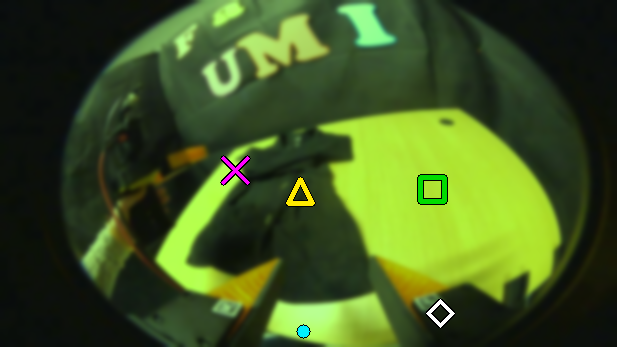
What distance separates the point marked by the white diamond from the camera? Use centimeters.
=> 3.8
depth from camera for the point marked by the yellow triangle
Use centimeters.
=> 38.0
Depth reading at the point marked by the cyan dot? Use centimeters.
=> 14.2
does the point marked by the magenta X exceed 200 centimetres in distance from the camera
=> no
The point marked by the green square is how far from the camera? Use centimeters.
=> 27.5
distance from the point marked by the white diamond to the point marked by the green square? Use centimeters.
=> 29.4
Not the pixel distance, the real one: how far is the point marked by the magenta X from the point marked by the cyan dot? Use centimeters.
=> 61.9
